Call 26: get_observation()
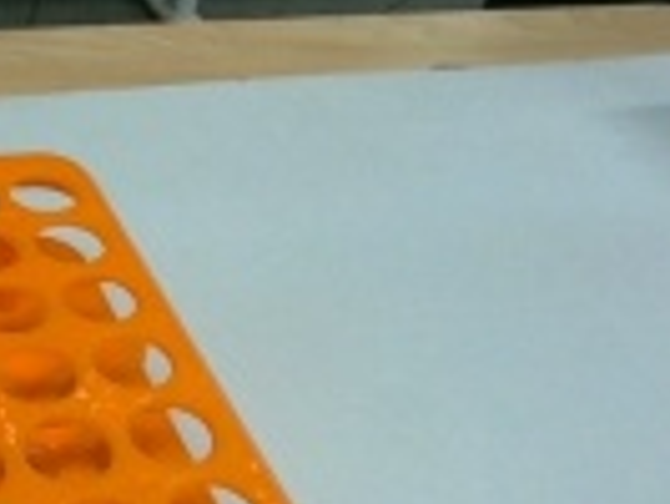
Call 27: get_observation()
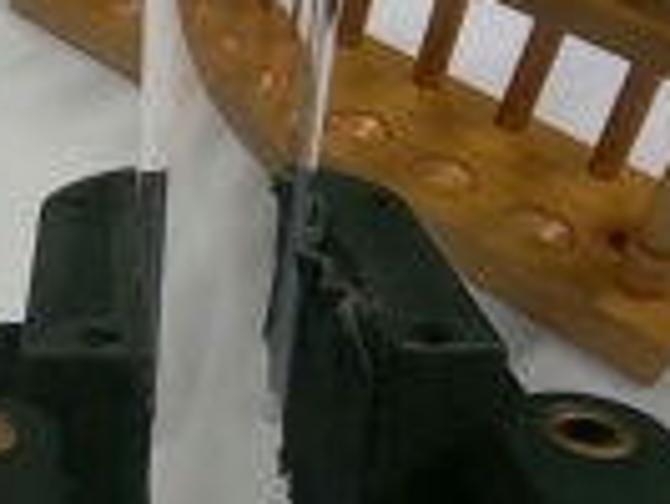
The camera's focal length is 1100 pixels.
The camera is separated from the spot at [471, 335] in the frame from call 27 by 78 mm.
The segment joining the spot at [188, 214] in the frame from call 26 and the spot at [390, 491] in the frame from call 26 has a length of 129 mm.
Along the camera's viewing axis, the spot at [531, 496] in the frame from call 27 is 70 mm out.
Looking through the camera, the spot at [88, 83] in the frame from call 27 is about 347 mm away.
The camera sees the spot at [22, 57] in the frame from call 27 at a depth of 351 mm.
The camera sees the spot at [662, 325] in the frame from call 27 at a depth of 295 mm.
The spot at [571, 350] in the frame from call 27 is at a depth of 302 mm.
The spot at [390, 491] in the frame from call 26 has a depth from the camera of 301 mm.
